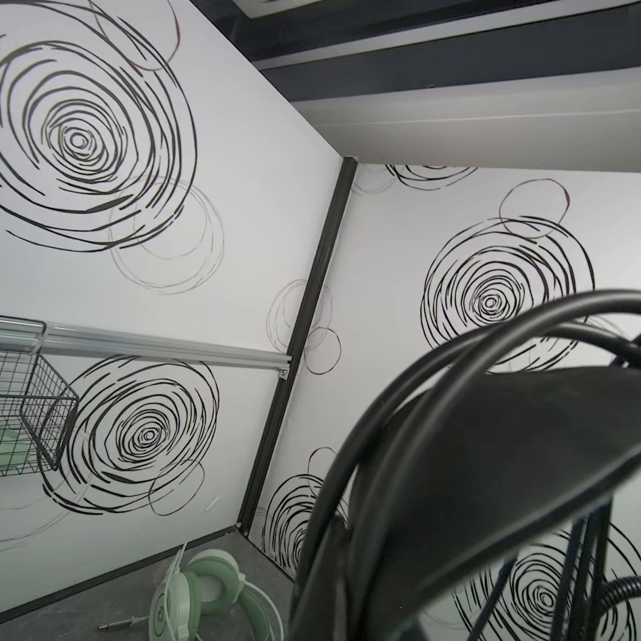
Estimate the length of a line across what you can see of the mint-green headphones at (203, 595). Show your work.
True size: about 19.5 cm
Opposite edges: (154, 595), (265, 595)
Size in pixels = 265 - 154 = 111 px
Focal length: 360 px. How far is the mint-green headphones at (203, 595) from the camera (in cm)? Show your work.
Depth = focal length * true size / size in pixels = 360 * 19.5 / 111 = 63.2 cm
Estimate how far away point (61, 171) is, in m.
0.50
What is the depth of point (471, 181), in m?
0.77
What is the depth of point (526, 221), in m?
0.70
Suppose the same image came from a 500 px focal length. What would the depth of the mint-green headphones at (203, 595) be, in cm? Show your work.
Depth = focal length * true size / size in pixels = 500 * 19.5 / 111 = 87.8 cm
